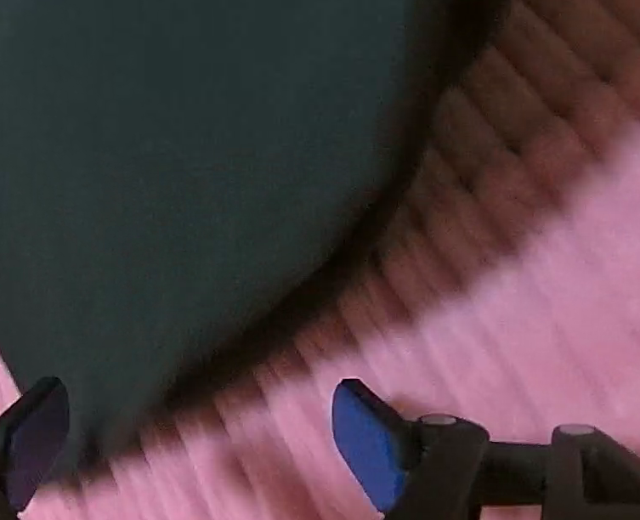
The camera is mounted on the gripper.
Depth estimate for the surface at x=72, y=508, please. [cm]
23.9 centimetres

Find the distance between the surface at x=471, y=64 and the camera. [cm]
20.3 centimetres

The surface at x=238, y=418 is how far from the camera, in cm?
21.4 centimetres

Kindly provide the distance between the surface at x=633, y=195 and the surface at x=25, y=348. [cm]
24.9 centimetres

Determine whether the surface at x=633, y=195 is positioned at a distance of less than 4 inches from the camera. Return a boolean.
false

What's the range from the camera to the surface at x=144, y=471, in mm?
227 millimetres

